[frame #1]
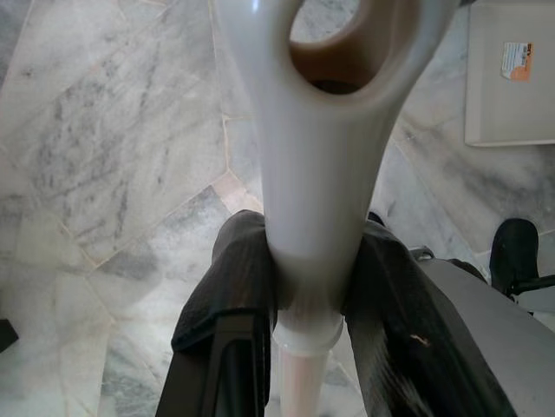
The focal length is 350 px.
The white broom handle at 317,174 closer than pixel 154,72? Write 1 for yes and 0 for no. 1
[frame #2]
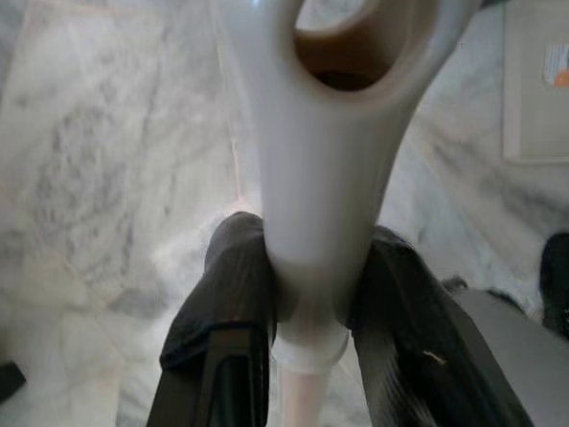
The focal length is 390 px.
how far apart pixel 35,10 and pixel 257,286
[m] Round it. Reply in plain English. 0.86 metres
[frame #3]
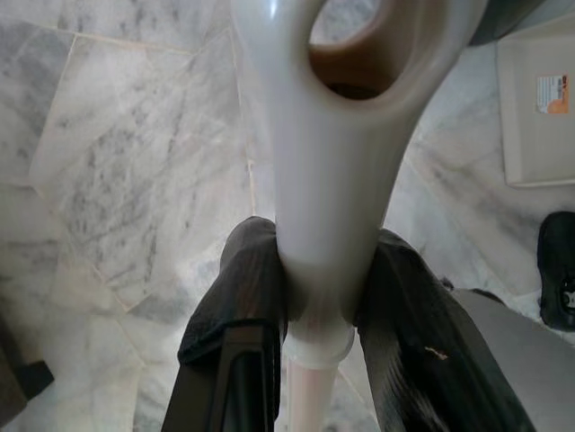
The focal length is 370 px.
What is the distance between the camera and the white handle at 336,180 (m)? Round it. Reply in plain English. I'd say 0.06 metres.
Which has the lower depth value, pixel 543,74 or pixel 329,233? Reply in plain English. pixel 329,233
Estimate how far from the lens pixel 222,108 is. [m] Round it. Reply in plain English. Somewhere near 0.70 metres.
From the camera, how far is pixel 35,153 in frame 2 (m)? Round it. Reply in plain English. Pixel 35,153 in frame 2 sits about 0.72 metres away.
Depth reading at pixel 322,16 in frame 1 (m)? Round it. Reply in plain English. About 0.64 metres.
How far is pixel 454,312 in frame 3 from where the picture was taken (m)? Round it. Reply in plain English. That's 0.06 metres.
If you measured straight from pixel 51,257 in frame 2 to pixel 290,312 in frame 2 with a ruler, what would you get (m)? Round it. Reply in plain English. That's roughly 0.80 metres.
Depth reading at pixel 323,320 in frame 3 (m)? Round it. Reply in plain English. 0.09 metres or so.
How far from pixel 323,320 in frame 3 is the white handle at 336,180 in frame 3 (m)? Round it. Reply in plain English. Approximately 0.04 metres.
